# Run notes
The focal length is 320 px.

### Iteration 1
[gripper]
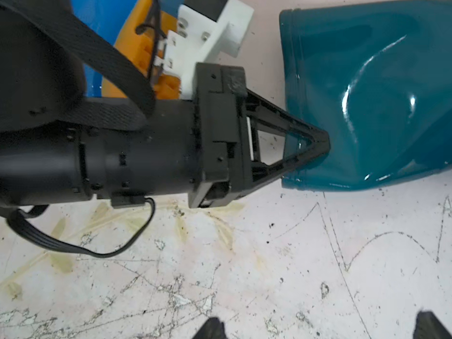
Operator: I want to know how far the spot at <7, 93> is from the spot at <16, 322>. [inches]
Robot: 11.3 inches

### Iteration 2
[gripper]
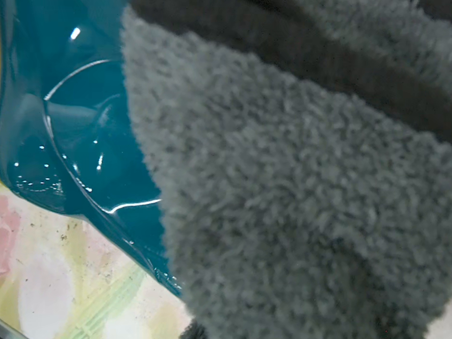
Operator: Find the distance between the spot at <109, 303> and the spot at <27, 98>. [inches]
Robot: 5.7 inches
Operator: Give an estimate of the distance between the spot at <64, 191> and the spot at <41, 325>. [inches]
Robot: 5.5 inches
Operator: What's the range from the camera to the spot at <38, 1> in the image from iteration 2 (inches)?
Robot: 8.2 inches

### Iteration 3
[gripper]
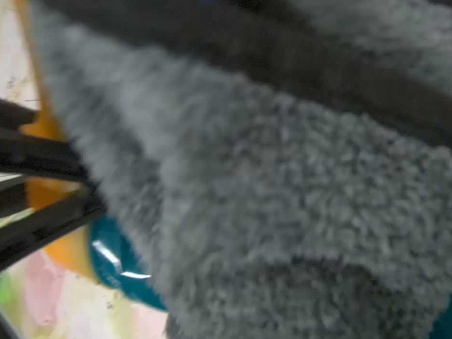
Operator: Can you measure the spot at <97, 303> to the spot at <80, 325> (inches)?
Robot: 1.0 inches

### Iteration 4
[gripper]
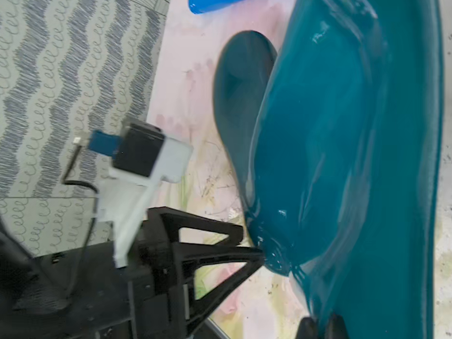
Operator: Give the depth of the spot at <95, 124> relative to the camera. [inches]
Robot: 26.4 inches
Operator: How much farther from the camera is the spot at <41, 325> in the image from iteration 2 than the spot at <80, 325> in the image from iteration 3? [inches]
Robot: 2.1 inches
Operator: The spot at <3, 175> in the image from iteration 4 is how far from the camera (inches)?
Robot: 24.4 inches

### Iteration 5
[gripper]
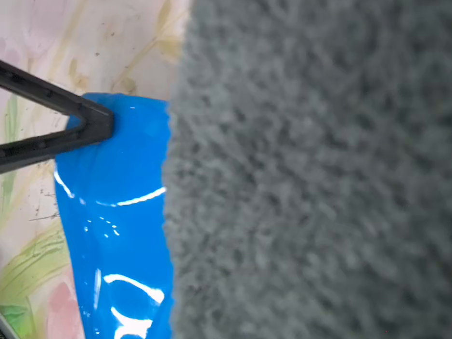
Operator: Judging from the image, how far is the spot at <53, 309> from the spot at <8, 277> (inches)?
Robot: 2.9 inches
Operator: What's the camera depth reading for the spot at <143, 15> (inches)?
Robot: 11.1 inches
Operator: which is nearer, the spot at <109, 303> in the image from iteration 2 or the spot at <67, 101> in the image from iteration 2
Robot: The spot at <67, 101> in the image from iteration 2
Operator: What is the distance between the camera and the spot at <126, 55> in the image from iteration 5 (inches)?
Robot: 11.5 inches
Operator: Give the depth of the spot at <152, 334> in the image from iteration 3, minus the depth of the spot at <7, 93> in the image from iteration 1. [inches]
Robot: 2.6 inches
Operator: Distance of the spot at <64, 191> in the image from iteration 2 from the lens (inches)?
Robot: 8.9 inches
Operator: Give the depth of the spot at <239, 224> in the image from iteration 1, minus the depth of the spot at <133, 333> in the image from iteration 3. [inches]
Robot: 3.1 inches
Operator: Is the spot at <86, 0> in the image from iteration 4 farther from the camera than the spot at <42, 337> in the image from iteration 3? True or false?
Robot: True
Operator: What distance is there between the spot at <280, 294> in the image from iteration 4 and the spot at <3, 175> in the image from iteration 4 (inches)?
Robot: 19.0 inches
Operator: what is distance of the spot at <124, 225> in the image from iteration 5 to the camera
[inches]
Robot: 7.6 inches
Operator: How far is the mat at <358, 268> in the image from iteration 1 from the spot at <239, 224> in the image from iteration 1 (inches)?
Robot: 4.3 inches
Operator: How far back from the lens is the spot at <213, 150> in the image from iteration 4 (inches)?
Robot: 19.2 inches
